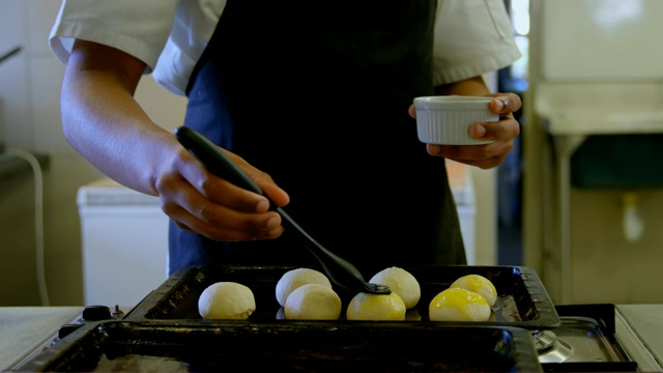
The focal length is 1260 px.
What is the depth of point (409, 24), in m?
1.556
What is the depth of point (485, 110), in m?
1.368
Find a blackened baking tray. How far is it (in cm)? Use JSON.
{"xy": [433, 281], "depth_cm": 133.7}
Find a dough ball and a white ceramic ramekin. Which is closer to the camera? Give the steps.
Dough ball: at (459, 306), depth ≈ 117.6 cm
White ceramic ramekin: at (451, 118), depth ≈ 135.8 cm
Compare the depths: 117.6 < 135.8
Closer to the camera: dough ball
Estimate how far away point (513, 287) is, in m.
1.306
